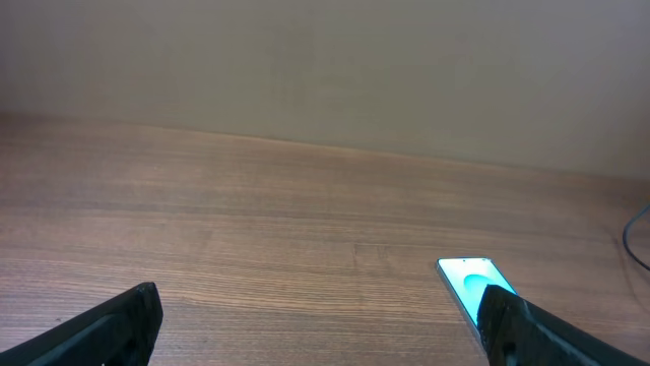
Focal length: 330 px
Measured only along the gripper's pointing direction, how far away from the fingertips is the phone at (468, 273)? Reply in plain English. About 0.208 m along the axis.
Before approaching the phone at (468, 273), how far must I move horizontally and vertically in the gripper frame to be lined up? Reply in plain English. Move the gripper 0.157 m to the right and 0.174 m down.
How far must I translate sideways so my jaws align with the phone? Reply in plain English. It comes to 0.157 m to the right.
